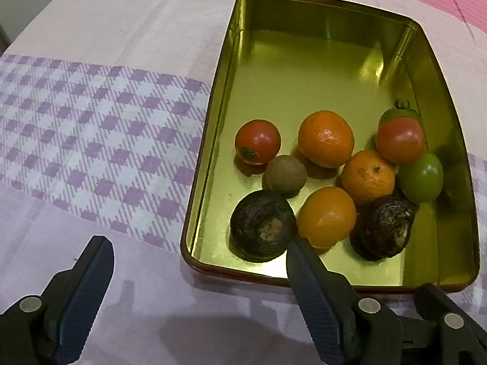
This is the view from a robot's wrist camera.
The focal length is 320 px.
**Question:** If the orange at 326,216 slid sideways at a constant speed, which way, right or left, would get it out of the photo later?
**Answer:** left

**Question:** Pushing the orange at 326,216 rightward: does that bring it nearer the image centre?
**Answer:** no

